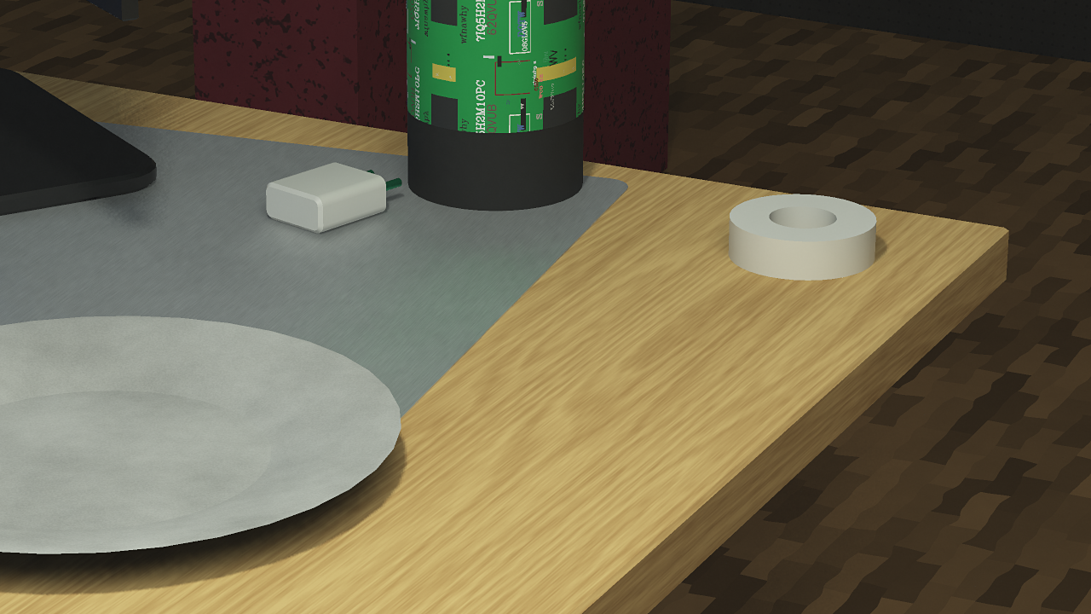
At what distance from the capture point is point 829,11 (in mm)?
4442

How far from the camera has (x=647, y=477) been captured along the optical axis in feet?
4.31

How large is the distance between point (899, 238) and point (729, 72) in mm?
2651

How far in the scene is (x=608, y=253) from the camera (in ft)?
5.13

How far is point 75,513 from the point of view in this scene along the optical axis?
1265 millimetres

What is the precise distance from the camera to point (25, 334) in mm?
1410

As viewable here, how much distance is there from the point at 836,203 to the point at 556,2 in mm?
166

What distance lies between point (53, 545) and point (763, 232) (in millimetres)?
447

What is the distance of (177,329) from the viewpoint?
1.42 meters

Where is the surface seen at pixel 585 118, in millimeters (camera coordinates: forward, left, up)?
(3610, -43, 207)

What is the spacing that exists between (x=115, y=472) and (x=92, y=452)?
2.4 cm

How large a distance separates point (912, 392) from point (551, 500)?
1940mm

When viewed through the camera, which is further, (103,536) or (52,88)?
(52,88)

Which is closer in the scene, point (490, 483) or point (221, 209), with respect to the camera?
point (490, 483)

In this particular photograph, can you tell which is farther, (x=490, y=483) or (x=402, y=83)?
(x=402, y=83)

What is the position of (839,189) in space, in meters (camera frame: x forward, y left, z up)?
(3.783, -0.338, 0.134)

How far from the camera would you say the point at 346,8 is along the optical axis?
10.193ft

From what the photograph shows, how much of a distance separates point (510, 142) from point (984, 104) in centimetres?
256.4

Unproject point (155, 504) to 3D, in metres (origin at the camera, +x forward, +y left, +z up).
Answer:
(1.274, 0.151, -0.076)

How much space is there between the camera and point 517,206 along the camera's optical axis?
161.9 cm

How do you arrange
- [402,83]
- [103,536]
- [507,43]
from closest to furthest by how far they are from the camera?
[103,536] < [507,43] < [402,83]

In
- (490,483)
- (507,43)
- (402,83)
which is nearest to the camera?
(490,483)

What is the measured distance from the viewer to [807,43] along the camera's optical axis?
4354 mm
